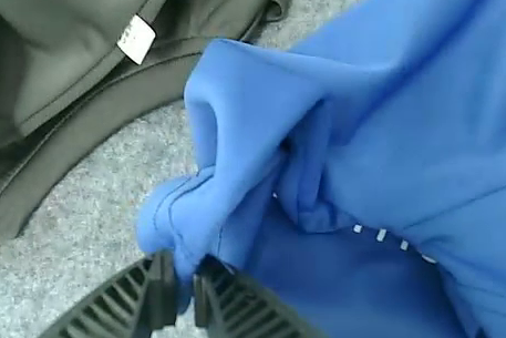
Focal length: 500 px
[request] Give your best guess for how wide the small white tag at (x=136, y=41) is.
[reply] About 1.1 cm, judging by the image.
[request] What's the distance from my viewpoint to the small white tag at (x=136, y=41)?
[reply] Maybe 18.1 cm.
